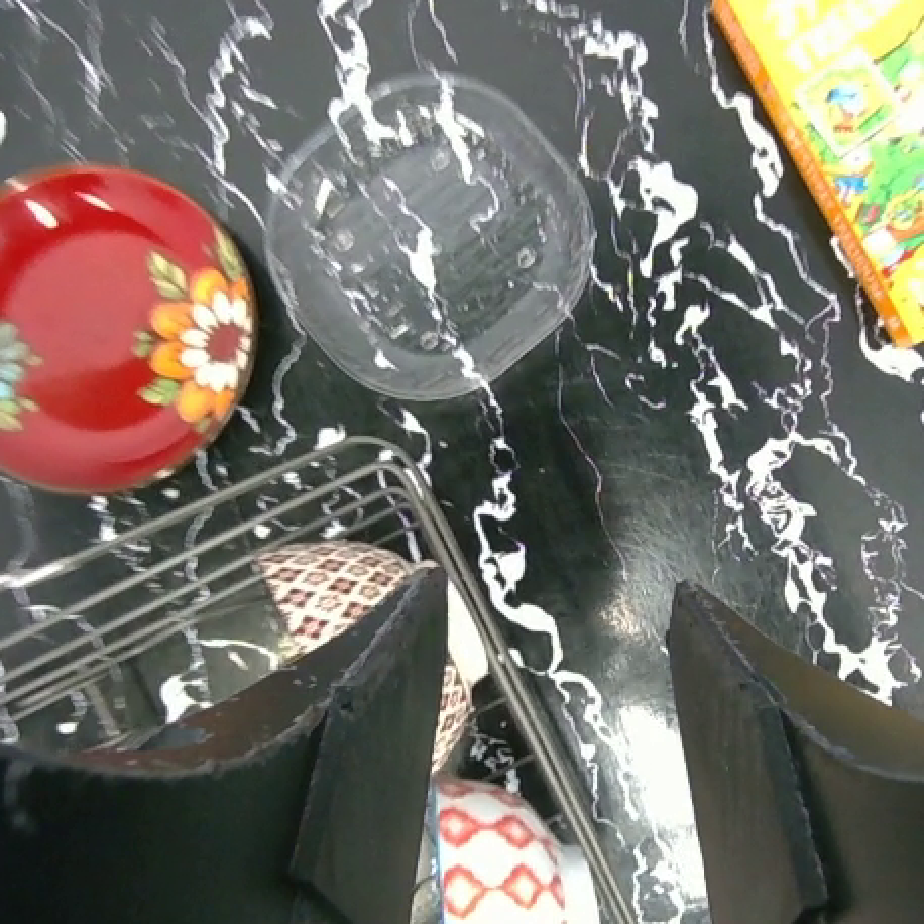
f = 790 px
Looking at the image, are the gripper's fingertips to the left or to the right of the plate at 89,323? right
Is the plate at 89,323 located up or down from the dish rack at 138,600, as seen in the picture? up
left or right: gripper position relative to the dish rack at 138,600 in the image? right
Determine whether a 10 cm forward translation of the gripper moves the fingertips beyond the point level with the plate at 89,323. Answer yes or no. no
